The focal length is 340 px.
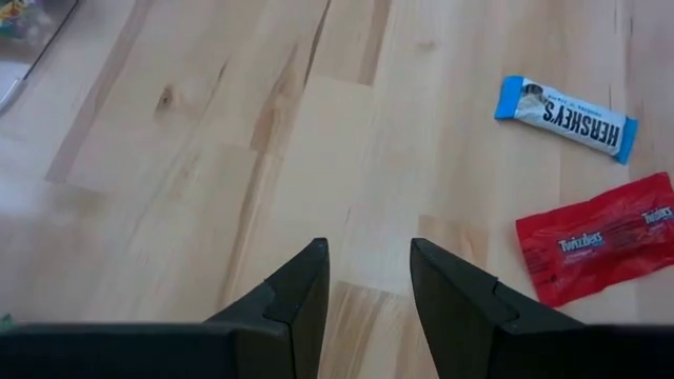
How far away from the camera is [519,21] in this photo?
255 mm

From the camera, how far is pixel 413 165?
21.4 cm

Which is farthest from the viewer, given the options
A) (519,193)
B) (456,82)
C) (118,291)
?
(456,82)

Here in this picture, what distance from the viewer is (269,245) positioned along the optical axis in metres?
0.194

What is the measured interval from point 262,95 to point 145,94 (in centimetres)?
7.4

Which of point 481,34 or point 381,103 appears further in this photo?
point 481,34

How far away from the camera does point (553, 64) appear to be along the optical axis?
0.245m

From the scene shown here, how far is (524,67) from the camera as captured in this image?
0.242m

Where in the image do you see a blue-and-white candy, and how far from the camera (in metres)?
(566, 119), 0.220 metres

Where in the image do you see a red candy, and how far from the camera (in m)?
(603, 237), 0.198 m

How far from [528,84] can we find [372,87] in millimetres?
104

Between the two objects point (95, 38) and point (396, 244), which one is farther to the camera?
point (95, 38)

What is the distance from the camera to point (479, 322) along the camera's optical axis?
0.064 meters

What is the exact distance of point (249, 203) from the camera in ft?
0.656

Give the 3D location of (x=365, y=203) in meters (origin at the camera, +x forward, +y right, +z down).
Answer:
(0.205, 0.015, 0.007)

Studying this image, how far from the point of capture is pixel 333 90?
22.6cm

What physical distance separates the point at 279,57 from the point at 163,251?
14.4cm

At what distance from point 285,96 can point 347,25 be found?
72 millimetres

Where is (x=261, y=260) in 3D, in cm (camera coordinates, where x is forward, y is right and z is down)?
(19.1, -4.4, 3.8)
